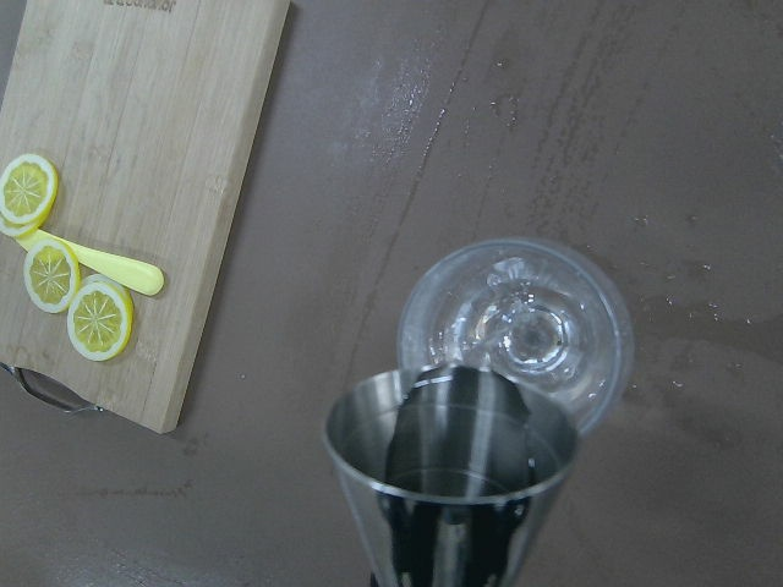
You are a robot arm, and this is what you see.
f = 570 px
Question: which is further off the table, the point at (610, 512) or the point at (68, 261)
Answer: the point at (68, 261)

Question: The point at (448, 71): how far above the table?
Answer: 0.0 centimetres

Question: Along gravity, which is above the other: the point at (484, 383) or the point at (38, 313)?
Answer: the point at (484, 383)

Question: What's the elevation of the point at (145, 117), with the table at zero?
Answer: 1.7 centimetres

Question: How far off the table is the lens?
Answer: 35.8 centimetres

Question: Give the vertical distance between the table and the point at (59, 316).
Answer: 1.8 centimetres

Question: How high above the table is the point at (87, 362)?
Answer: 1.8 centimetres

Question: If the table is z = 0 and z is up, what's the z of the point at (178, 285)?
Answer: 1.7 centimetres

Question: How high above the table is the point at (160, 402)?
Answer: 1.8 centimetres

